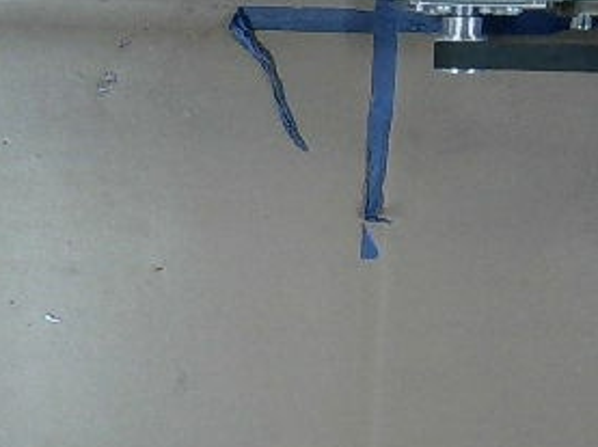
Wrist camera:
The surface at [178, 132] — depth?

16.9 in

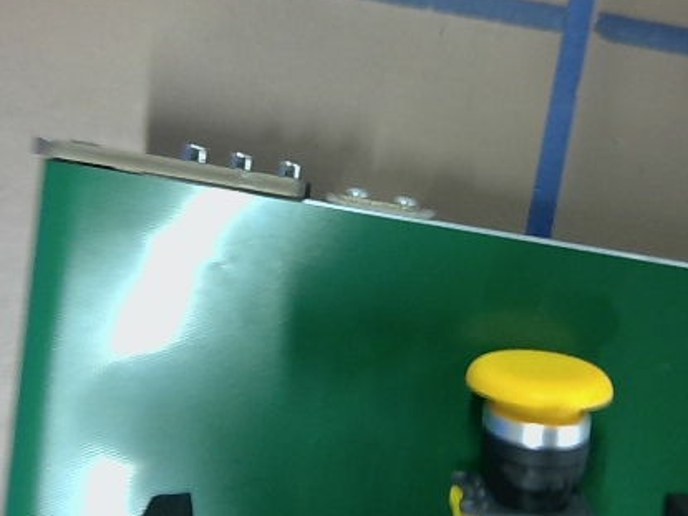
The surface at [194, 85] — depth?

12.4 in

